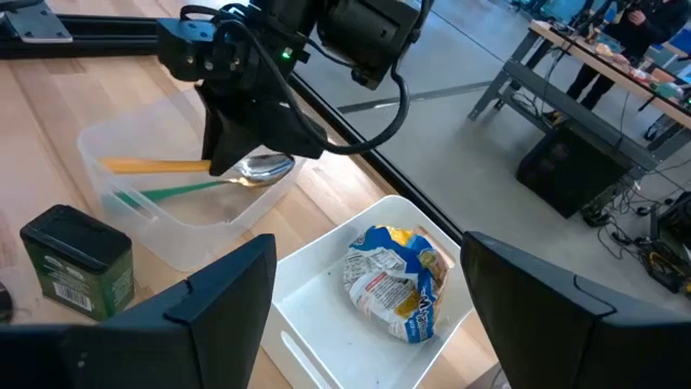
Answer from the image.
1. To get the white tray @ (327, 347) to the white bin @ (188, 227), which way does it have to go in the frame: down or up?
up
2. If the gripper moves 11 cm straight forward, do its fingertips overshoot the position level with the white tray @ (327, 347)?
no
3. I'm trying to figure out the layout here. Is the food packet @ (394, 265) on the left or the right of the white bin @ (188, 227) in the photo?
right
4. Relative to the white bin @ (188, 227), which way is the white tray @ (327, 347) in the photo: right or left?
right
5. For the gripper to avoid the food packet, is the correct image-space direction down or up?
up
